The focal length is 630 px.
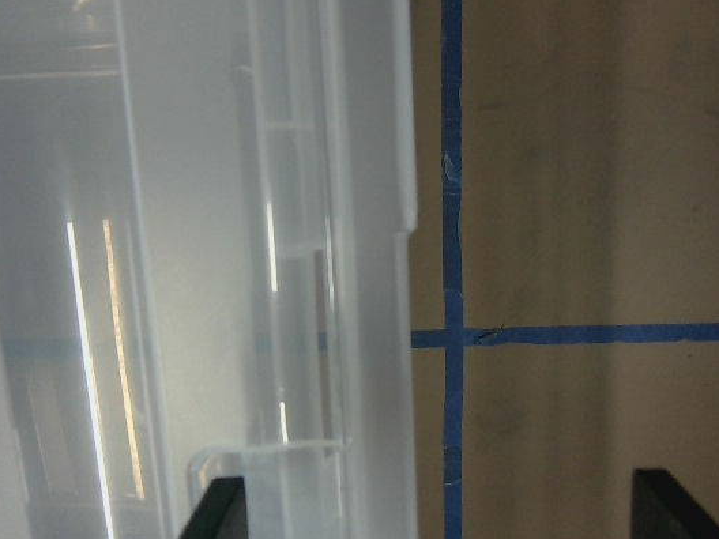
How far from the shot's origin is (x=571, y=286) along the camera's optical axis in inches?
12.87

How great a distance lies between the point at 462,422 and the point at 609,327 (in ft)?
0.309

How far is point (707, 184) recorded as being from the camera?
1.026 feet

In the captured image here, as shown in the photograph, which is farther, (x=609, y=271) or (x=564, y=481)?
(x=564, y=481)

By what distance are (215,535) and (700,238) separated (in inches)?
11.42

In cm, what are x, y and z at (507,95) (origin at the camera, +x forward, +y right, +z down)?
(30.8, 7.3, -8.6)

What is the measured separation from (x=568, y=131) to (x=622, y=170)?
0.035 m

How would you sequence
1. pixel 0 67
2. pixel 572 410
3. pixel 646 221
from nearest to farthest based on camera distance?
pixel 0 67, pixel 646 221, pixel 572 410

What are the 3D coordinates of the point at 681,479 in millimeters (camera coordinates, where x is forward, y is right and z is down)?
(348, 180, 118)

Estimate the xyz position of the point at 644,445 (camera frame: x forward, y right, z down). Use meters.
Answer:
(0.344, 0.157, 0.097)

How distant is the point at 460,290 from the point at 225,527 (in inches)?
8.66

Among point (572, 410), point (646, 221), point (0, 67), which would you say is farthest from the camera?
point (572, 410)

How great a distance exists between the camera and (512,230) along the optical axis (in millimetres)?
322

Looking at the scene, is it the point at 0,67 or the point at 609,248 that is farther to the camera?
the point at 609,248

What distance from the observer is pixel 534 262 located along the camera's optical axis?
1.067 ft

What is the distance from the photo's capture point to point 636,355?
334 mm

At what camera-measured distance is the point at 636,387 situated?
33.7cm

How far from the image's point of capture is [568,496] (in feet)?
1.158

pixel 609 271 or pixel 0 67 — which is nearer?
pixel 0 67

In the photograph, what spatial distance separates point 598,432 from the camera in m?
0.344

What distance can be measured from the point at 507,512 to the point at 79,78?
1.033 ft

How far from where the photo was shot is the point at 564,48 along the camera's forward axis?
30.2cm

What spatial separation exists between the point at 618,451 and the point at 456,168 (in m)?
0.181
